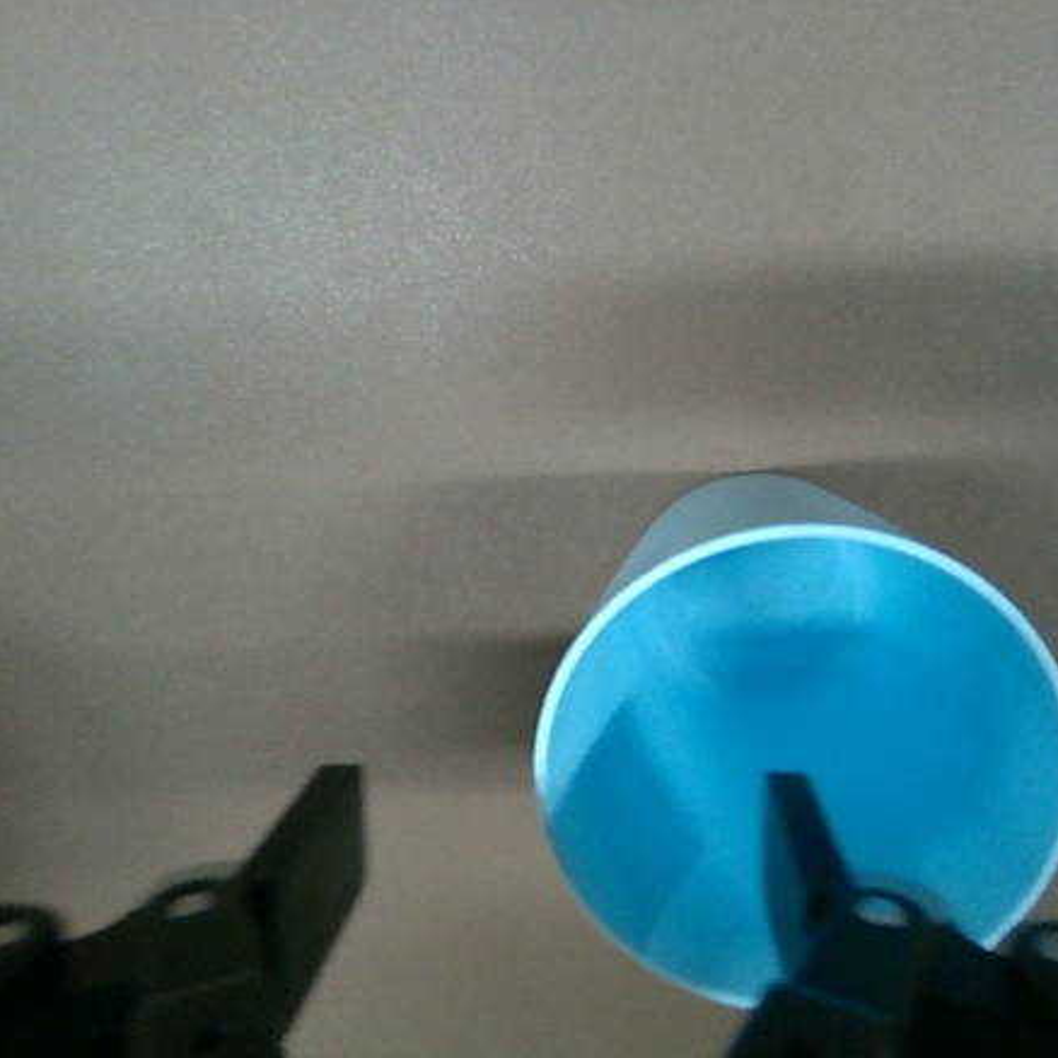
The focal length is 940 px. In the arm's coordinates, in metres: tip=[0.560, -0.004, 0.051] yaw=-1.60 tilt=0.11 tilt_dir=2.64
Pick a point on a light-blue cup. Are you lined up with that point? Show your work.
Light-blue cup: pixel (776, 634)
Going straight down, the gripper lands at: (589, 706)
Error right in the image ≈ 0.043 m
Error up in the image ≈ 0.018 m
Image right, in the arm's axes = (cos(yaw), sin(yaw)) = (cos(-1.60), sin(-1.60)) = (-0.029, -1.000)
Image up, in the arm's axes = (-sin(yaw), cos(yaw)) = (1.000, -0.029)
Move = error right × image right + error up × image up = 0.043 × (-0.029, -1.000) + 0.018 × (1.000, -0.029) = (0.017, -0.044) m
Target = tip + move = (0.560, -0.004) + (0.017, -0.044) = (0.577, -0.048) m
Length of the move = √(0.017² + (-0.044)²) = 0.047 m
Lined up (within 0.02 m)? 0.047 ≥ 0.02, so no
